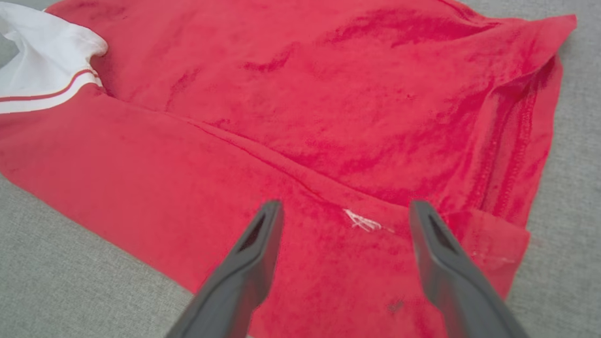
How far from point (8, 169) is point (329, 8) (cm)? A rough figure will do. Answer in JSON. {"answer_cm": 26}
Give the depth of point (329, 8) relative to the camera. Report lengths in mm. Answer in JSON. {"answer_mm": 243}
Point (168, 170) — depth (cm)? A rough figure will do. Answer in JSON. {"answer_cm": 21}
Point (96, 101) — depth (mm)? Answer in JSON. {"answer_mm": 245}
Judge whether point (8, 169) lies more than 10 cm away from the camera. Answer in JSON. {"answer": true}
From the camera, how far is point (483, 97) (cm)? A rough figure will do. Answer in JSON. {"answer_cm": 17}
